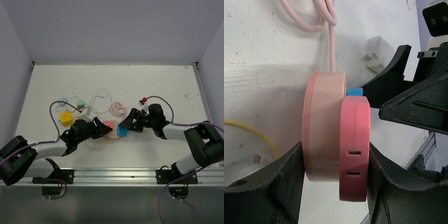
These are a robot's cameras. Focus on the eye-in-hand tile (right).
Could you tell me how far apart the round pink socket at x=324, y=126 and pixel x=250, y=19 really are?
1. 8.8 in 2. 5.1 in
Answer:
2. 5.1 in
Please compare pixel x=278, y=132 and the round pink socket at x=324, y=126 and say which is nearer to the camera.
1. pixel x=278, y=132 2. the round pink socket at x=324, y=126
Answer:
2. the round pink socket at x=324, y=126
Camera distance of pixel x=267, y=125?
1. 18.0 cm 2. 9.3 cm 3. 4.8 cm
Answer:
1. 18.0 cm
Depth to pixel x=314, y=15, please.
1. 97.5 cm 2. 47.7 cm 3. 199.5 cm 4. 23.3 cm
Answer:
4. 23.3 cm
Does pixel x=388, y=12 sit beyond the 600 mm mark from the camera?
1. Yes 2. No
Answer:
2. No
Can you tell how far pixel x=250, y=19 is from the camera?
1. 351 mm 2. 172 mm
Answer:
2. 172 mm
